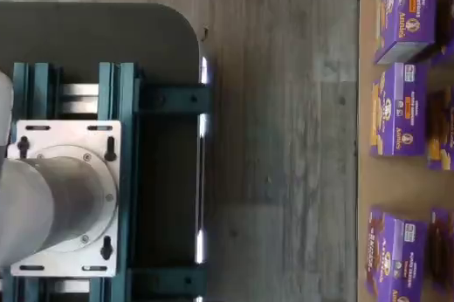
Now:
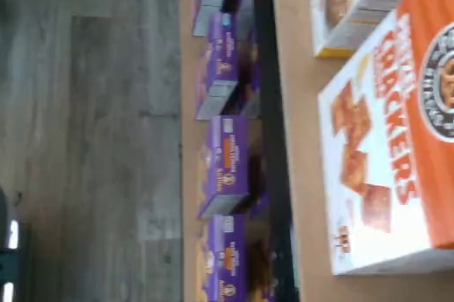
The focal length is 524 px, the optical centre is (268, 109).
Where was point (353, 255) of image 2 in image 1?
out of view
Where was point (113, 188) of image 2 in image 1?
[290, 28]
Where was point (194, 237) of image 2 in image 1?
[370, 83]
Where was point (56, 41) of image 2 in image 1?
out of view
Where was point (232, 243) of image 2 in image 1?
[412, 92]
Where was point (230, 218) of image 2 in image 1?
[412, 67]
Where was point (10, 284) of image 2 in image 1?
[204, 115]
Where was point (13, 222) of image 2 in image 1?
[203, 58]
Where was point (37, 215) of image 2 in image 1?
[221, 50]
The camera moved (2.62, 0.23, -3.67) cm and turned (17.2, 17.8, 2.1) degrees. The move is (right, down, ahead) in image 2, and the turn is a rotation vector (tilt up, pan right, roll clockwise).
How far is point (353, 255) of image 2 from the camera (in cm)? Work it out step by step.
Match in image 1: out of view, so can't triangulate
Depth by eye ~ 34.1 cm
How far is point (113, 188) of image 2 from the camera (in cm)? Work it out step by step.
Match in image 1: (290, 28)
Lens distortion: small
Without the rotation = (290, 28) rotated by (-17.2, -17.8, -2.1) degrees = (122, 190)
Shift in x = 122 - 113 = 9 px, too small to triangulate
Depth by eye ~ 106.4 cm
